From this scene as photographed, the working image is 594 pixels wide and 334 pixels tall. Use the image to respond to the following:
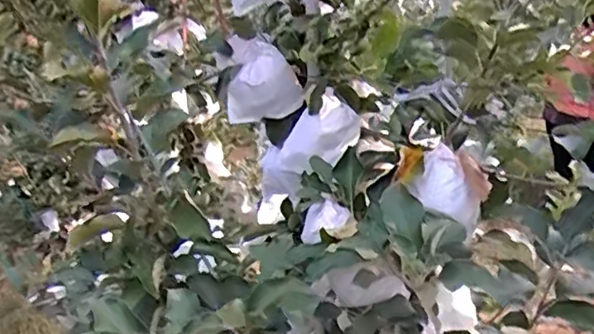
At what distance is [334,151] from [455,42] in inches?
13.12

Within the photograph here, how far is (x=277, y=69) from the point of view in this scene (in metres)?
1.061

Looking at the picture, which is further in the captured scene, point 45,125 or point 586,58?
point 586,58

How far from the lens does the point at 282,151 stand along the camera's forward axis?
3.411 feet

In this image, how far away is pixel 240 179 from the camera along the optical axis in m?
1.685

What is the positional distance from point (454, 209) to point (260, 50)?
1.484ft

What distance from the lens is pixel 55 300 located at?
1393 mm

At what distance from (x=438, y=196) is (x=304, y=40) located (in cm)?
36.4

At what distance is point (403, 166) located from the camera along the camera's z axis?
0.825 m

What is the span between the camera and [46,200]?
95.89 inches

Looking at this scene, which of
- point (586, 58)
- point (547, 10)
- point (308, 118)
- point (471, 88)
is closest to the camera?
point (471, 88)

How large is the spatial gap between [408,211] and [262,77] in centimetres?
45.7

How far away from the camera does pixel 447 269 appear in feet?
2.142

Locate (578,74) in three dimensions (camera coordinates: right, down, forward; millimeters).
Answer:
(532, -174, 1158)

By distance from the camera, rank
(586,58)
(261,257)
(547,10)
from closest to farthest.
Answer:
1. (261,257)
2. (586,58)
3. (547,10)

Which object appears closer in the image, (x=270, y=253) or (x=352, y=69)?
(x=270, y=253)

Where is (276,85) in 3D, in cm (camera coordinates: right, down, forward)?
(-3.5, -14.2, 106.8)

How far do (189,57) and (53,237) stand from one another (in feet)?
2.979

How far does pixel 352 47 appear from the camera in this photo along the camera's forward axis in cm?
100.6

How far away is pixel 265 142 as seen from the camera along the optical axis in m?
1.193

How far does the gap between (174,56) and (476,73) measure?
94.8 cm

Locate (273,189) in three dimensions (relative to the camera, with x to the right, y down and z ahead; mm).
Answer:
(-43, 41, 1105)

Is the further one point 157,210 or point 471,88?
point 157,210
